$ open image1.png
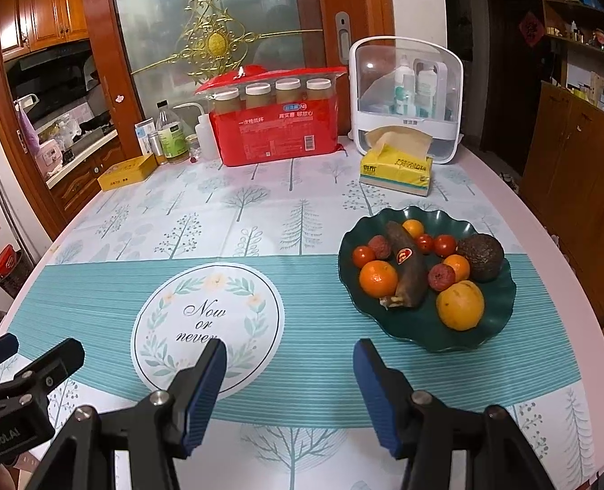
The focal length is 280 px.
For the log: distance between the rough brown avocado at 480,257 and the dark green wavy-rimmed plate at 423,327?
0.114 meters

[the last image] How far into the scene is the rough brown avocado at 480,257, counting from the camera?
0.278 meters

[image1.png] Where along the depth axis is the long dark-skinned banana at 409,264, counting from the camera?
0.293 meters

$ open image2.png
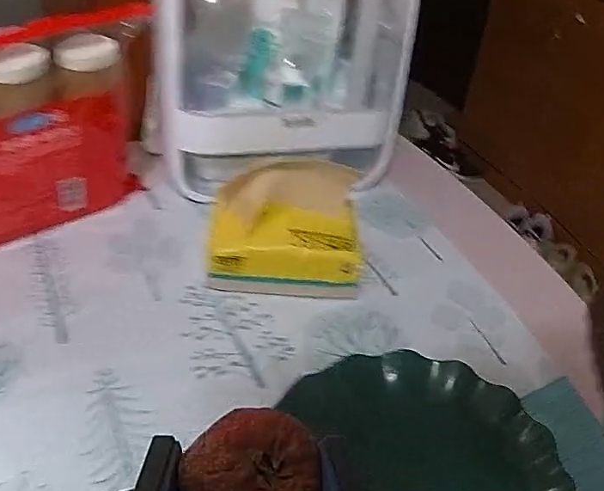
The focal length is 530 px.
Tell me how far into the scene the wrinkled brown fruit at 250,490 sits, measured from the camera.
0.093 meters

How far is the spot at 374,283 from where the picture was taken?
0.500 meters

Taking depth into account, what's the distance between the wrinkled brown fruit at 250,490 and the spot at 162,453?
0.021 meters

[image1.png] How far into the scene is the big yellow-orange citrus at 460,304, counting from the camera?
0.236 meters

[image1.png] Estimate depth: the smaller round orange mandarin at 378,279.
0.287 meters

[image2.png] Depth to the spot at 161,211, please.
0.545 meters

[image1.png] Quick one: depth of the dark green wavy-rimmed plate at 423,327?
0.265 meters

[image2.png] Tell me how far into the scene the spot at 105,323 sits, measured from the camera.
0.415 meters

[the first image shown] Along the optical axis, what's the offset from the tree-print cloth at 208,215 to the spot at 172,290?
-0.133 meters

